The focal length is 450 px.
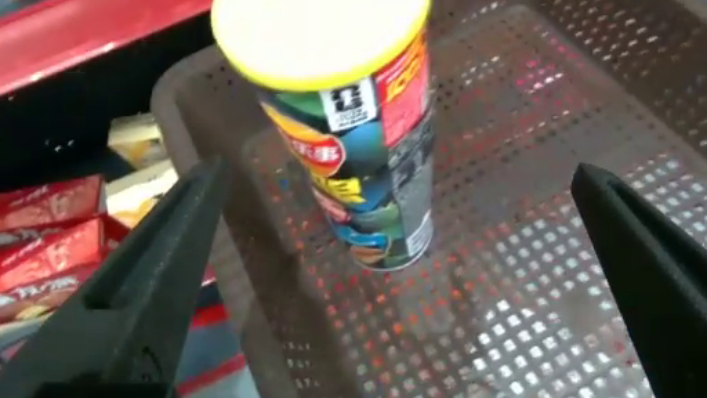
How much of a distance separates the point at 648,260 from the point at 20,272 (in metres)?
0.586

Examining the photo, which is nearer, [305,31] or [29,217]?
[305,31]

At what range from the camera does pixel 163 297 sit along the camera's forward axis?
0.082 m

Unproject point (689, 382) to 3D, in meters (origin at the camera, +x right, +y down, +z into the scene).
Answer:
(0.057, 0.031, 0.073)

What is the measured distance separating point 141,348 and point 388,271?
25.0 centimetres

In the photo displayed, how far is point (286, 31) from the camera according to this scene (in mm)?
126

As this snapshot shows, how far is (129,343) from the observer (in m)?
0.069

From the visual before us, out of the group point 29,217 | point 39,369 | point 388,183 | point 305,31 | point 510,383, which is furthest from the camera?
point 29,217

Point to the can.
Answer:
(345,119)

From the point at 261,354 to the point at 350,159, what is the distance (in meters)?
0.119

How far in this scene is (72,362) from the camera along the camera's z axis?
0.212 ft

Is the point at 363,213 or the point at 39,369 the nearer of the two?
the point at 39,369

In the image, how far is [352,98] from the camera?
0.437 feet

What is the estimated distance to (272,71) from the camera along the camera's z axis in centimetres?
12.3

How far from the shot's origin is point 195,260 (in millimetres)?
96

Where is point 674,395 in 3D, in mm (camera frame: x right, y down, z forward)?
(58, 35, 78)

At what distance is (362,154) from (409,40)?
0.048 m

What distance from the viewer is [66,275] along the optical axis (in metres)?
0.501
